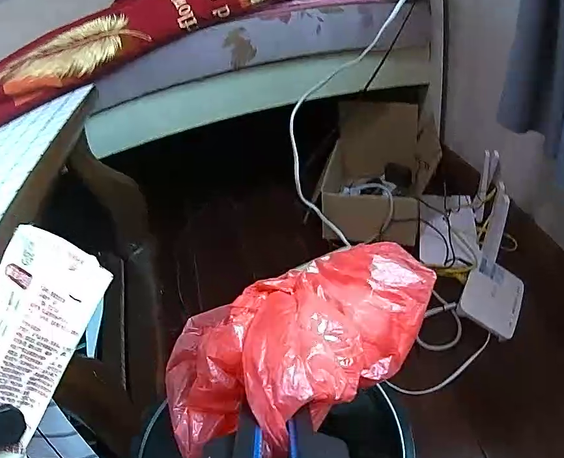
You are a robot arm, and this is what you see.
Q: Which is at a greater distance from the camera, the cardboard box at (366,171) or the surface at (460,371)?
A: The cardboard box at (366,171)
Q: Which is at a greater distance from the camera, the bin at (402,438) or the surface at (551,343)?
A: The surface at (551,343)
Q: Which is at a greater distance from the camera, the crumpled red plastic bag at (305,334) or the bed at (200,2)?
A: The bed
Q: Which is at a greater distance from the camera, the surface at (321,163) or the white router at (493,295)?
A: The surface at (321,163)
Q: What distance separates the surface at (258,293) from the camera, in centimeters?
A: Approximately 13cm
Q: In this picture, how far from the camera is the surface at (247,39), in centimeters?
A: Approximately 71cm
